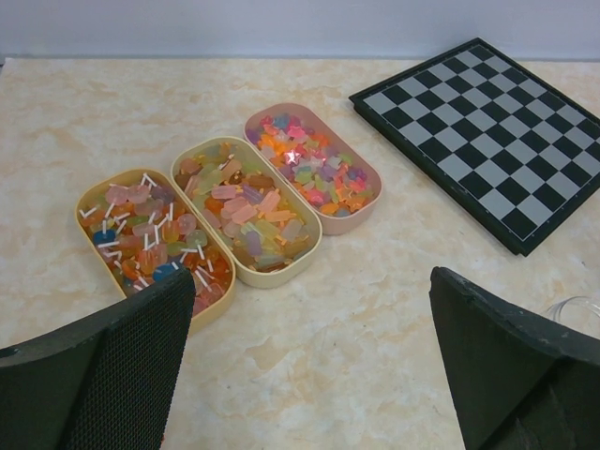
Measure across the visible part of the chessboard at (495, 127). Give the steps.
Actual span ≈ 31.3 cm
Endpoints: (424, 63), (580, 204)
Apparent span = √((580 - 424)² + (204 - 63)²) = 210 px
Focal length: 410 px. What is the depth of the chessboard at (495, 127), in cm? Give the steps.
Distance = focal length · actual span / apparent span = 410 · 31.3 / 210 = 61.1 cm
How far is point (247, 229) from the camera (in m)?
0.438
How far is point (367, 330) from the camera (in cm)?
42.1
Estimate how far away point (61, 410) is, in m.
0.070
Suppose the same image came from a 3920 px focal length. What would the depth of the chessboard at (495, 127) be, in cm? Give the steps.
Distance = focal length · actual span / apparent span = 3920 · 31.3 / 210 = 584.3 cm
